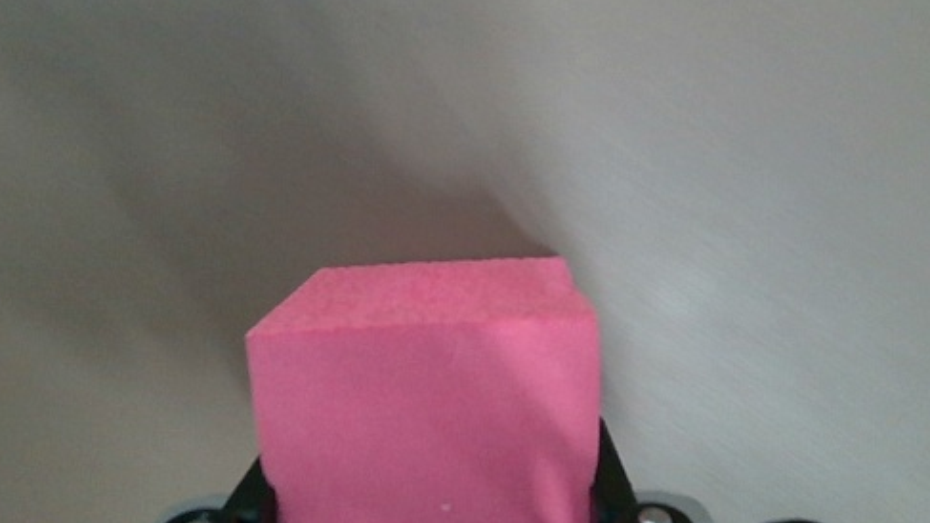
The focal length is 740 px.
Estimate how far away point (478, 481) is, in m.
0.121
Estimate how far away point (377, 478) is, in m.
0.121
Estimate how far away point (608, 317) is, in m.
0.184
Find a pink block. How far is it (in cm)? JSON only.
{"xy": [426, 394], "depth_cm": 12.0}
